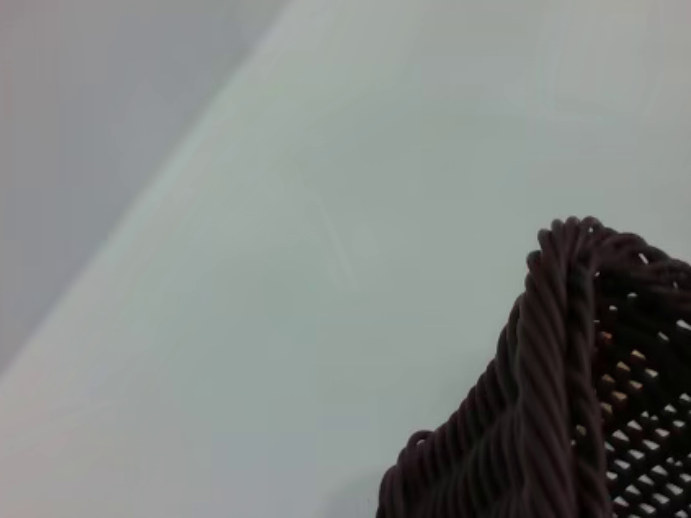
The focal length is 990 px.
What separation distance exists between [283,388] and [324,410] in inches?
0.99

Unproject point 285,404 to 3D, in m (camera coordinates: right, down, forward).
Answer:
(-0.029, 0.069, 0.469)

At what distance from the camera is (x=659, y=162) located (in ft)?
1.83

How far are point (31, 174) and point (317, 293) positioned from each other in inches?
6.11

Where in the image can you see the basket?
(579, 513)

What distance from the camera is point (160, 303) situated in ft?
1.74

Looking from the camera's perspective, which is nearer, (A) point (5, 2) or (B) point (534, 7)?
(A) point (5, 2)

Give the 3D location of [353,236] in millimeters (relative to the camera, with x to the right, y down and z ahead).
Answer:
(4, -13, 545)

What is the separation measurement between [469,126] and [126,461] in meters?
0.29

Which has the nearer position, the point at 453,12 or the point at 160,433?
the point at 160,433

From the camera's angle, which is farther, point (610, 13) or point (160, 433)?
point (610, 13)

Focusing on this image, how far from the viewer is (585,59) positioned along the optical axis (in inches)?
24.84

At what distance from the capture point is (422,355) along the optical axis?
1.579 feet

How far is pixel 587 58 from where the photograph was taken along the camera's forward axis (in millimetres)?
632

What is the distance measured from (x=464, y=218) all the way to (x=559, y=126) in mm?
93

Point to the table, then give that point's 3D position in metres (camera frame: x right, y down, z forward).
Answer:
[286,285], at (-0.031, 0.014, 0.526)

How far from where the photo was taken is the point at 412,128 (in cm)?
60.5

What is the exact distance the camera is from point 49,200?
1.650 feet

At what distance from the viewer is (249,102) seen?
2.100ft
